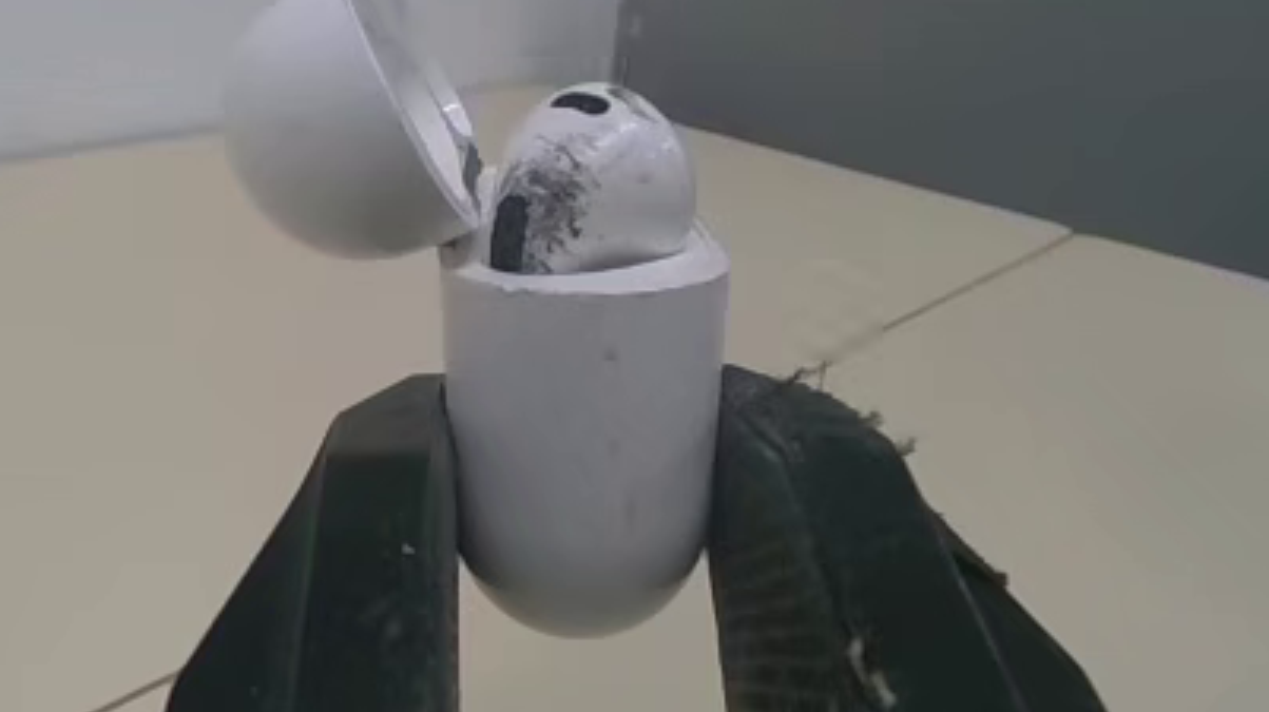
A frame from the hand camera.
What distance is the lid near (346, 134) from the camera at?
3.1 inches
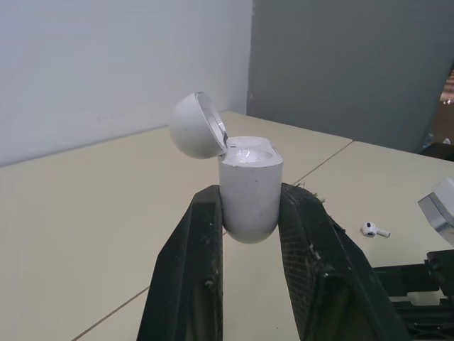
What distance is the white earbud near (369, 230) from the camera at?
11.9 inches
